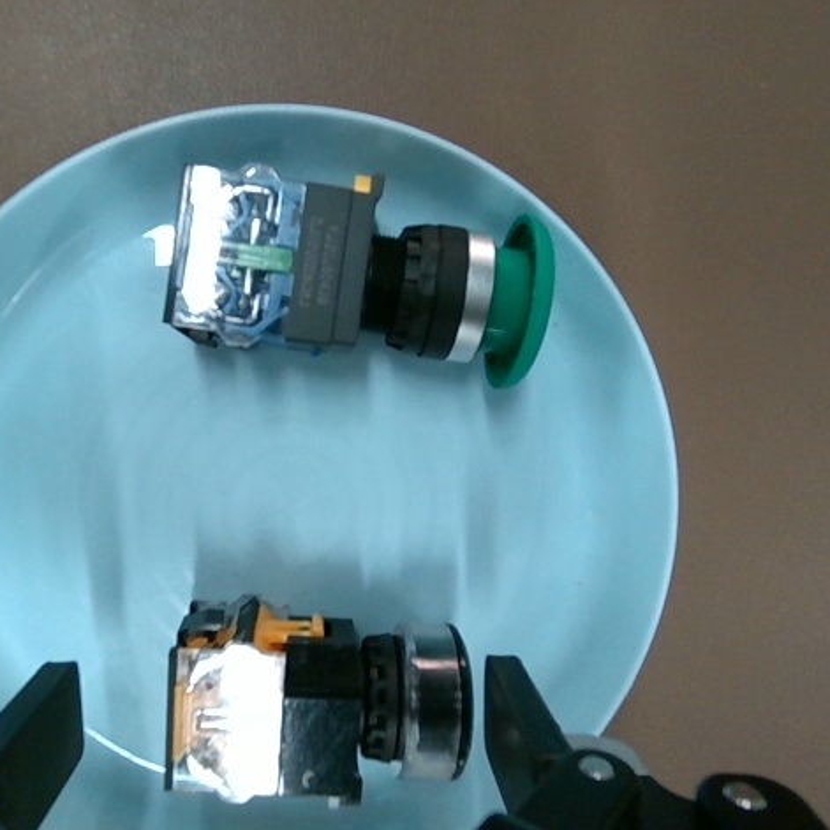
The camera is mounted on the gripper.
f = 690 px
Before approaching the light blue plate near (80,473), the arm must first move 0.050 metres to the left and 0.048 metres up.
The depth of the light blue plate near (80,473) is 0.165 metres.
